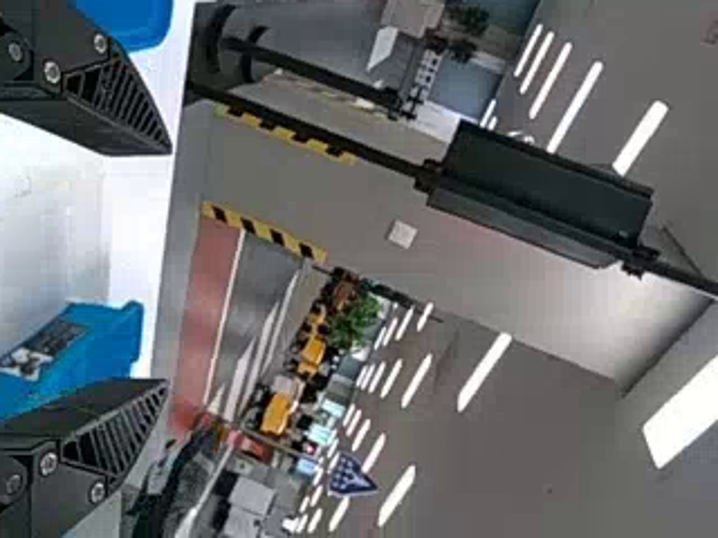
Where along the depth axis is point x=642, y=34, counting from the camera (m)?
5.012 m
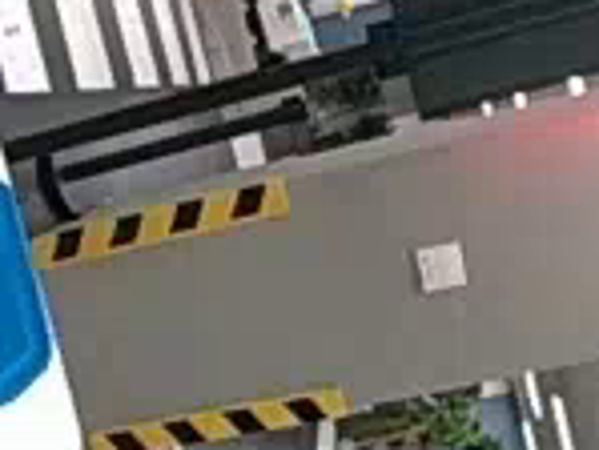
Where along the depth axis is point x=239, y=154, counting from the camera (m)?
7.268 m
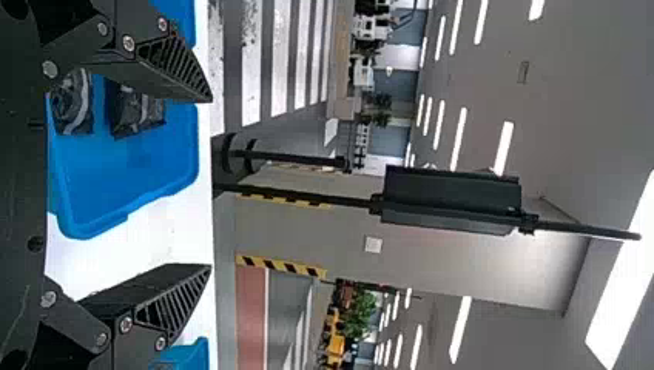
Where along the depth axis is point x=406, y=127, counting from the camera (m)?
12.618 m
